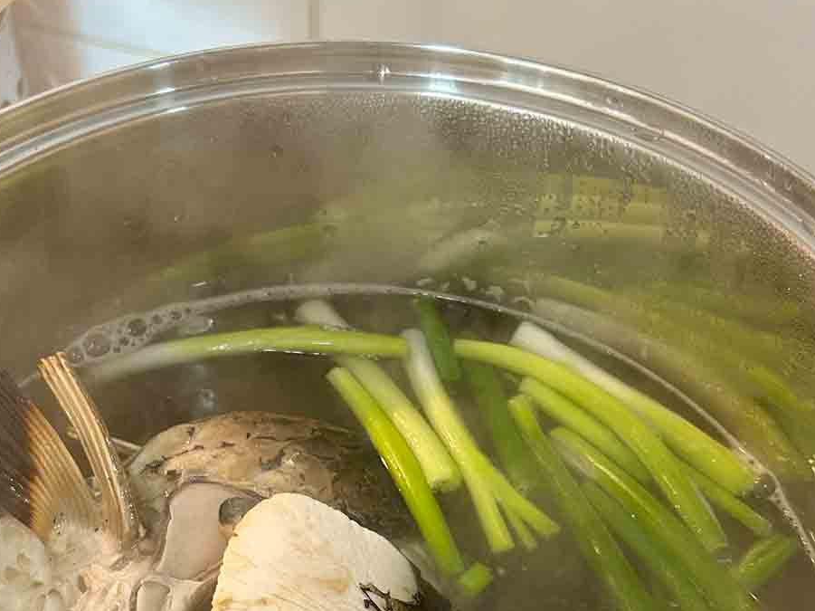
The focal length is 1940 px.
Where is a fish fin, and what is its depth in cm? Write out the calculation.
Location: (95, 449)
Endpoints: (53, 355), (135, 540)
Span in the image = √((135 - 53)² + (540 - 355)²) = 202 px
Actual span ≈ 4.4 cm
Depth = focal length · actual span / span in the image = 1940 · 4.4 / 202 = 42.3 cm
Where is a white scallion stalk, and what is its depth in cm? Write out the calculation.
Location: (647, 410)
Endpoints: (519, 326), (751, 485)
Span in the image = √((751 - 519)² + (485 - 326)²) = 281 px
Actual span ≈ 6.9 cm
Depth = focal length · actual span / span in the image = 1940 · 6.9 / 281 = 47.6 cm
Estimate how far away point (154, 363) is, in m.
0.494
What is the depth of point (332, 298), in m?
0.509
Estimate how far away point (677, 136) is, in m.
0.434
